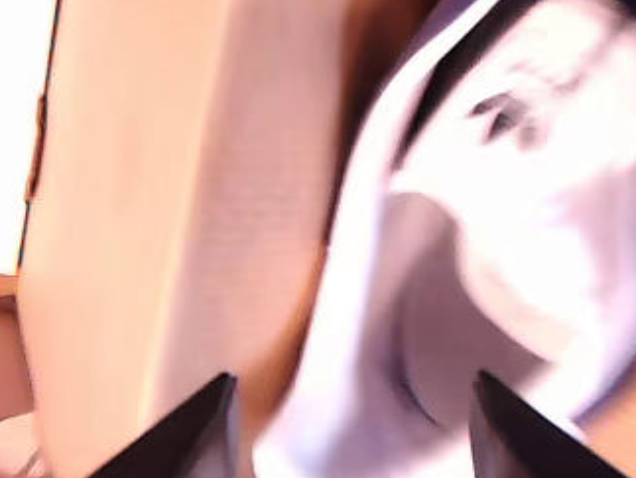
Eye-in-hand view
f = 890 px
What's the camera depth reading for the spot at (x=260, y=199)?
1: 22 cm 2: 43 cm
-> 1: 22 cm
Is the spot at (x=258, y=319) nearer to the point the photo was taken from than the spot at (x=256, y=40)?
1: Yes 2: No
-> 2: No
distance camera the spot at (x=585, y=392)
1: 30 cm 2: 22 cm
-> 2: 22 cm
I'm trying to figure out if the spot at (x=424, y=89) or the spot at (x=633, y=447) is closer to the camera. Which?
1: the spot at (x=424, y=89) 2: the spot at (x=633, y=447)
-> 1: the spot at (x=424, y=89)
